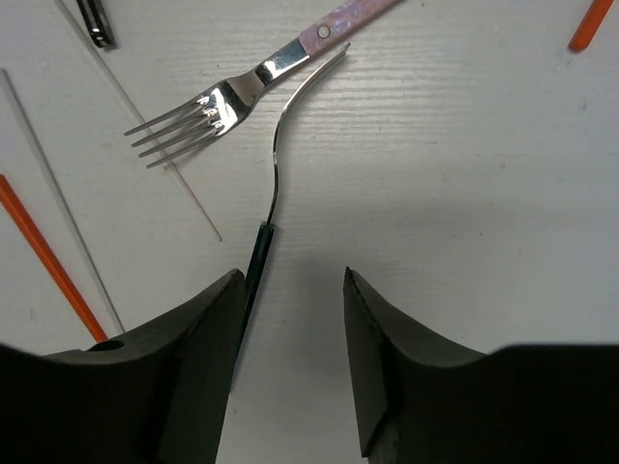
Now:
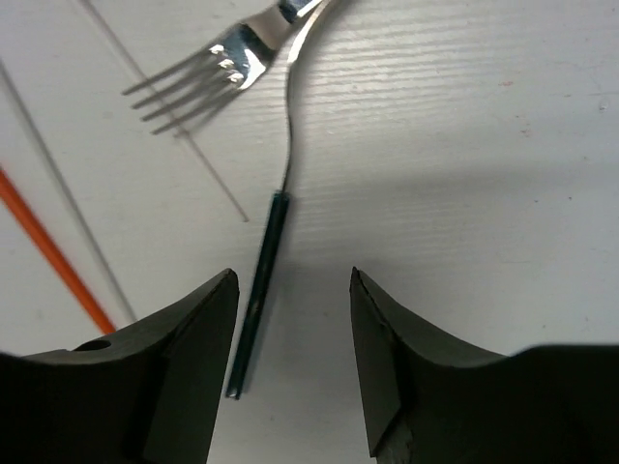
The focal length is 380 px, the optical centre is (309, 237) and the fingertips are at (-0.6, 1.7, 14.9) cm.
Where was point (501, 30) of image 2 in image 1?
[428, 102]
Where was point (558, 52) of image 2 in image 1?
[470, 122]
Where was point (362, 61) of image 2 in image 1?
[320, 117]
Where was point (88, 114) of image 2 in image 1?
[91, 145]
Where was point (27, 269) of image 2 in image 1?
[24, 272]
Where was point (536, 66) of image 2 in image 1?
[454, 130]
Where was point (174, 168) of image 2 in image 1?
[162, 194]
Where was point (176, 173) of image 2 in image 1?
[164, 198]
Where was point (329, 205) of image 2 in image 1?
[303, 231]
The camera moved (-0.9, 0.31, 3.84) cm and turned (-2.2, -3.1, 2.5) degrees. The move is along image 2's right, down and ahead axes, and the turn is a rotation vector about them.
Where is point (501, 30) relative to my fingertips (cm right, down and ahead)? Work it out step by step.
In image 1: (428, 102)
Lens distortion: small
Without the rotation = (428, 102) rotated by (2.2, 3.1, -2.5) degrees = (446, 77)
Parallax in x = 446 - 501 = -55 px
Pixels from centre = 446 - 309 = 137 px
Depth = (focal length * move right - pixels from centre * move ahead) / parallax = (380 * (-0.9) - 137 * 3.84) / (-55) = (-342 - 526.08) / (-55) = -868.08 / (-55) = 15.8 cm
Right of the camera ~ 8.1 cm
Down from the camera ~ -8.8 cm
From the fingertips = (right, down, depth) - fingertips = (8.1, -8.8, 15.8) - (-0.6, 1.7, 14.9) = (8.7, -10.5, 0.9) cm
Would closing now pinch that exact spot? no
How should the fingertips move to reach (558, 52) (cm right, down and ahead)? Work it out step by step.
In image 1: (470, 122)
Lens distortion: small
Without the rotation = (470, 122) rotated by (2.2, 3.1, -2.5) degrees = (491, 95)
Parallax in x = 491 - 558 = -67 px
Pixels from centre = 491 - 309 = 182 px
Depth = (focal length * move right - pixels from centre * move ahead) / parallax = (380 * (-0.9) - 182 * 3.84) / (-67) = (-342 - 698.88) / (-67) = -1040.88 / (-67) = 15.5 cm
Right of the camera ~ 10.3 cm
Down from the camera ~ -7.7 cm
From the fingertips = (right, down, depth) - fingertips = (10.3, -7.7, 15.5) - (-0.6, 1.7, 14.9) = (10.9, -9.4, 0.6) cm
Would closing now pinch that exact spot? no
